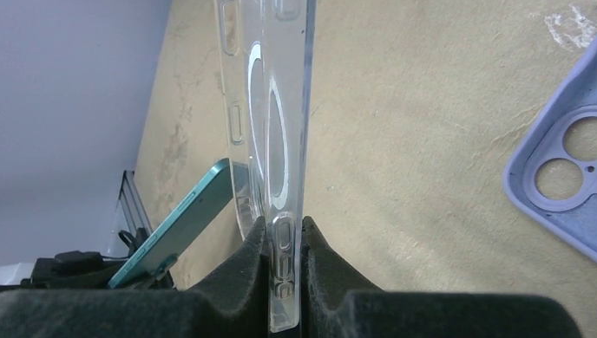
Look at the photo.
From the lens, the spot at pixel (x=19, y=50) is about 57.1 cm away.
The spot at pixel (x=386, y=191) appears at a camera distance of 21.5 cm.
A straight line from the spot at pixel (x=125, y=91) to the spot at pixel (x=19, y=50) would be 16.1 cm long.
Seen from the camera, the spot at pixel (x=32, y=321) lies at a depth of 3.2 cm.
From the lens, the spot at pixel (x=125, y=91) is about 67.0 cm away.
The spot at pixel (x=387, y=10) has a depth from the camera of 23.3 cm.
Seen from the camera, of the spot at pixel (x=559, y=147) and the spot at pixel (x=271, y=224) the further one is the spot at pixel (x=559, y=147).
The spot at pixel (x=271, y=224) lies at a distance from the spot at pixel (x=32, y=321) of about 7.7 cm.
